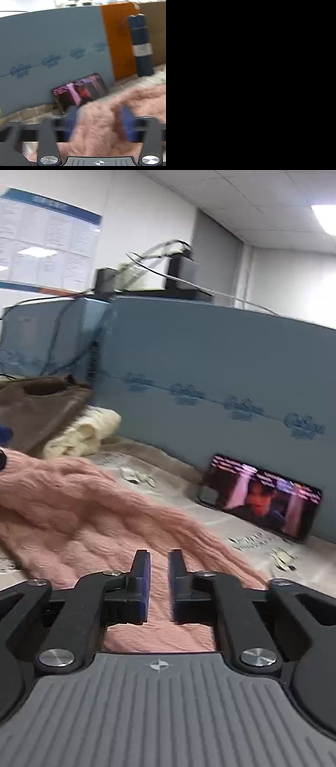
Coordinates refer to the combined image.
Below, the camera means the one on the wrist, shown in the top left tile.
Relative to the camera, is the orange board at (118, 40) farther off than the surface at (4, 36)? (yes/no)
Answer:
yes
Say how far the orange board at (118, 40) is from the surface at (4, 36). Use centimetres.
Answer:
about 39.5 centimetres
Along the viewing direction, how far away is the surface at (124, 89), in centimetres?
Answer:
about 49.6 centimetres
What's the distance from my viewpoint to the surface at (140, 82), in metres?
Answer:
about 0.524 metres
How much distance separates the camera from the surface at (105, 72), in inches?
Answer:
about 21.4 inches
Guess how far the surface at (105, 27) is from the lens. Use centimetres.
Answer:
about 57.9 centimetres
